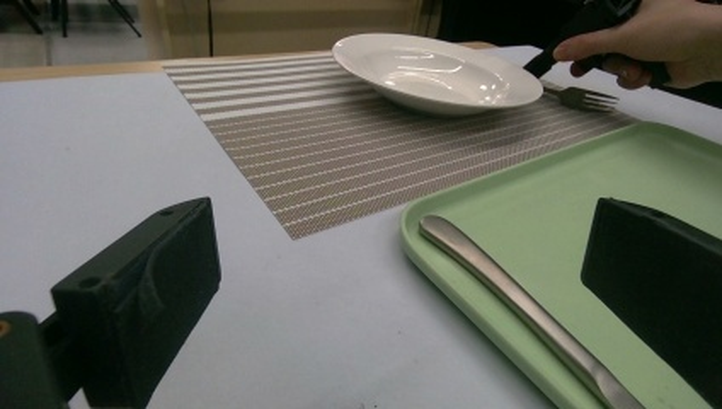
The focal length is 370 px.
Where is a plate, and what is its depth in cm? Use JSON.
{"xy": [438, 72], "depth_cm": 43.8}
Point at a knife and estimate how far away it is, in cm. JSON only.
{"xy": [527, 314], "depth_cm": 16.7}
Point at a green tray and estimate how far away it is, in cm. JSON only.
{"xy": [680, 171], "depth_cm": 32.8}
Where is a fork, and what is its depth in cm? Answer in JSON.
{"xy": [588, 97], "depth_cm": 44.4}
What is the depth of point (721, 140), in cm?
41.4
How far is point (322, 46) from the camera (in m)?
1.71
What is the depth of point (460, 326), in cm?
16.8
